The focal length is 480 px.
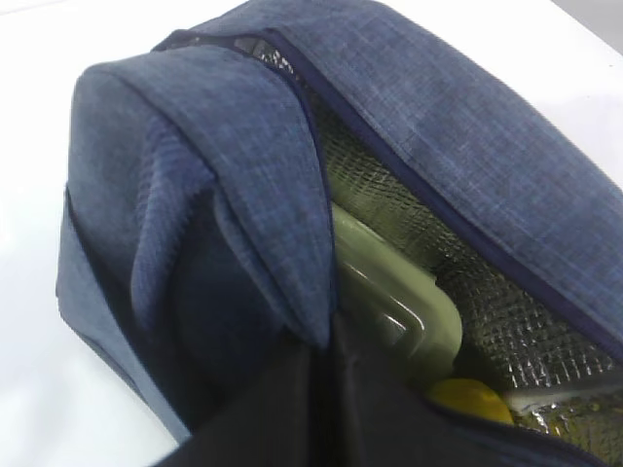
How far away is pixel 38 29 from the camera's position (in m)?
0.295

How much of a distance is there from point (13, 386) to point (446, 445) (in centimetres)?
19.4

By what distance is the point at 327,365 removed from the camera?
0.095 meters

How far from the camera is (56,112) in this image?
0.269 meters

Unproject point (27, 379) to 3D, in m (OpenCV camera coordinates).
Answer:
(-0.118, 0.066, 0.198)

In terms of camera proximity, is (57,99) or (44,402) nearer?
(44,402)

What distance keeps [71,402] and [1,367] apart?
0.104 feet

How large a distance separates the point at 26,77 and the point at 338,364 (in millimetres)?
273

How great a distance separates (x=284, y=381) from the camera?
8.3 centimetres

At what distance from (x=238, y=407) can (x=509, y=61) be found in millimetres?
427

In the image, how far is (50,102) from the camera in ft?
0.888

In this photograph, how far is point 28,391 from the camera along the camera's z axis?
0.641ft

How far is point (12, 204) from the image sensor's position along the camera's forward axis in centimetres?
23.4

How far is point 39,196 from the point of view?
240 millimetres

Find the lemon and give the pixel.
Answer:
(469, 402)

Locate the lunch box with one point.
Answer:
(399,291)

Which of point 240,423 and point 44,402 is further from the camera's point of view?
point 44,402

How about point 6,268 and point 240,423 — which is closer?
point 240,423

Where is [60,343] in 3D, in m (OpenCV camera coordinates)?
(-0.109, 0.053, 0.208)
